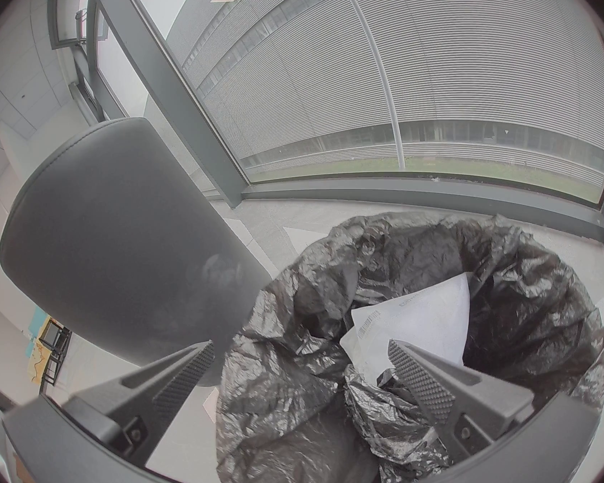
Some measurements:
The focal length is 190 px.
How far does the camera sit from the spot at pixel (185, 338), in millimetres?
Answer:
195 millimetres from the camera.
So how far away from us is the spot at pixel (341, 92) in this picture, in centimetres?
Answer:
Maybe 41.6 centimetres.
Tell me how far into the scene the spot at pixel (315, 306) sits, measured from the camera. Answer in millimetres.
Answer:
Close to 126 millimetres.
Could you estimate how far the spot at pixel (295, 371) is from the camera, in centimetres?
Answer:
Somewhere near 10.8 centimetres.
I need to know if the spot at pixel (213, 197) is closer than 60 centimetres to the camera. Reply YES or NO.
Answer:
NO
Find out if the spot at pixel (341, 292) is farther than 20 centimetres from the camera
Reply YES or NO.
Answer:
NO
